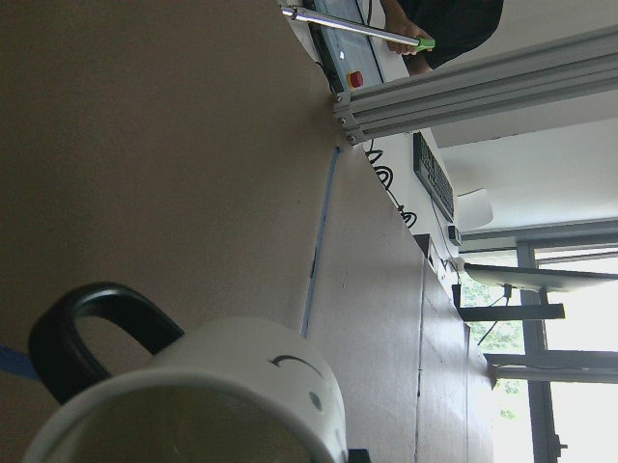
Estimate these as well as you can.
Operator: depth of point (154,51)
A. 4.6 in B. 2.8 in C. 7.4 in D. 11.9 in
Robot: D.
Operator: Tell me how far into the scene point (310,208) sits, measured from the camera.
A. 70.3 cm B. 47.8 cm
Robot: B.
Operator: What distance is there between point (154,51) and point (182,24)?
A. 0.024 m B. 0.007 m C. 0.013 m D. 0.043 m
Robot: D.
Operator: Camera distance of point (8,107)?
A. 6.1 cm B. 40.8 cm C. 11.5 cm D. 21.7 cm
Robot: D.
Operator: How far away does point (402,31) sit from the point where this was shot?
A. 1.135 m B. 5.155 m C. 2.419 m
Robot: A.
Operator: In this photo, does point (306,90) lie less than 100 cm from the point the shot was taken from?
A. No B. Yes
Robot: B.
